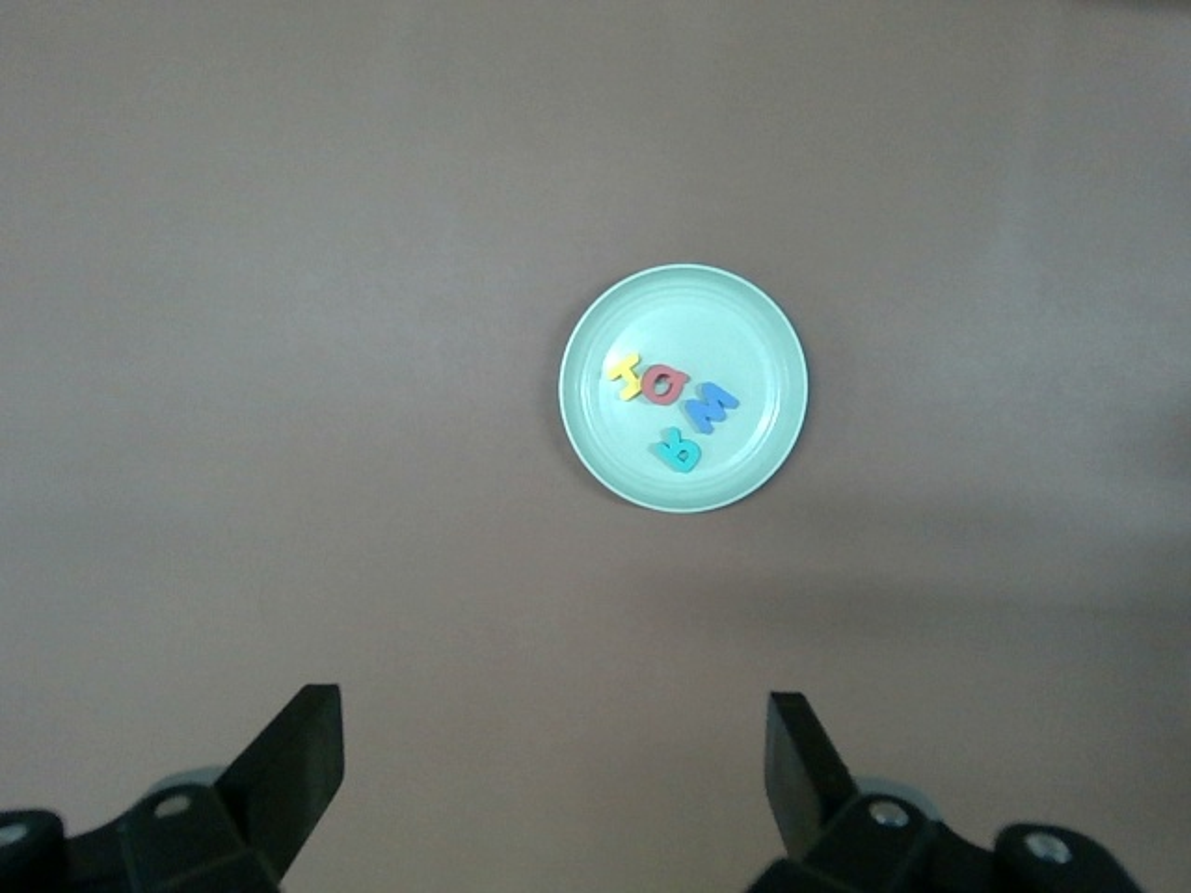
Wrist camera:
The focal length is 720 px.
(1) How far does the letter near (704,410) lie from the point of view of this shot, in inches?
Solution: 23.5 inches
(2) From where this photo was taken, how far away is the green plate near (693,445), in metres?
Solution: 0.603 metres
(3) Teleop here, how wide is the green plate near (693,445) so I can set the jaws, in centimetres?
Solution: 19.9 centimetres
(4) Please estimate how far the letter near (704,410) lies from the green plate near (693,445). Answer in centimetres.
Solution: 3.1 centimetres
